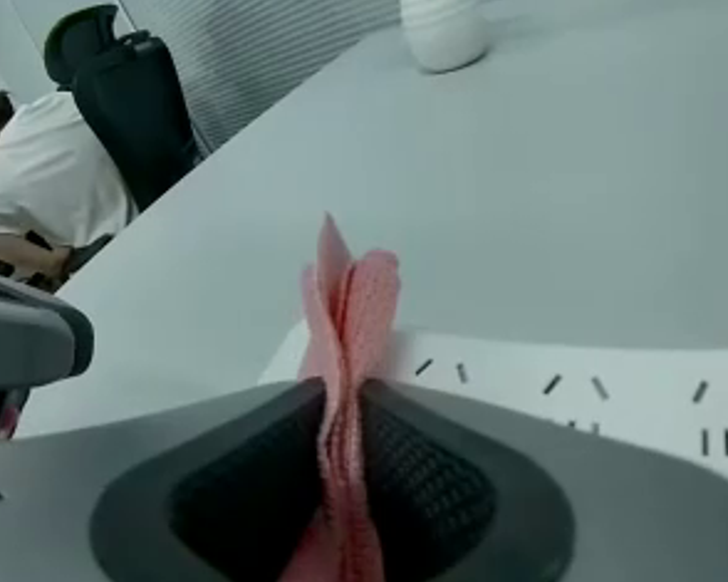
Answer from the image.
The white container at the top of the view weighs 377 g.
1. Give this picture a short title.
Gripper holding folded pink fabric
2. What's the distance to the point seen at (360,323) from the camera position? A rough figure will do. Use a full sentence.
The point seen at (360,323) appears at a camera distance of 4 in.
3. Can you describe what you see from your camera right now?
Your gripper is pinching a folded piece of pink fabric above a pale table, with a white sheet bearing short dark marks beneath it. A white container stands near the far edge of the table. In the background there are a black chair, a partly visible person in a white top, and what look like horizontal blinds.
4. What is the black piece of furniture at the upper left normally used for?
It is a chair, normally used for sitting on.
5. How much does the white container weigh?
377 g
